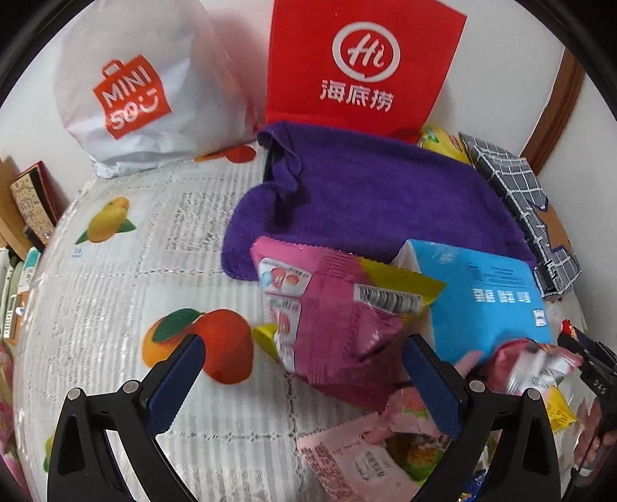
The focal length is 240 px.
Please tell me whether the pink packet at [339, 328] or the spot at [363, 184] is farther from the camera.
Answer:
the spot at [363, 184]
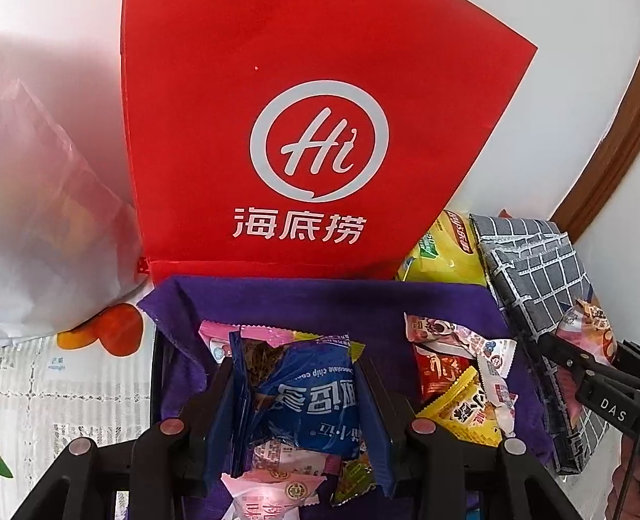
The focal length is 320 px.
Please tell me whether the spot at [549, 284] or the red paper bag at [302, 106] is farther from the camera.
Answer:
the spot at [549, 284]
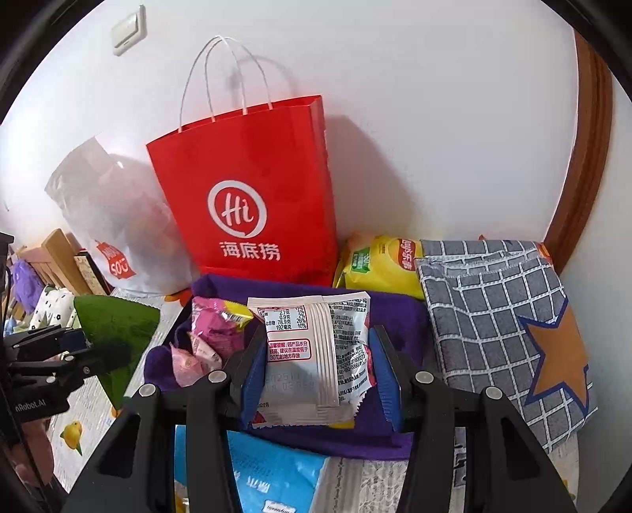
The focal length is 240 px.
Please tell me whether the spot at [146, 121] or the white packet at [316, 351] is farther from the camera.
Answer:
the spot at [146, 121]
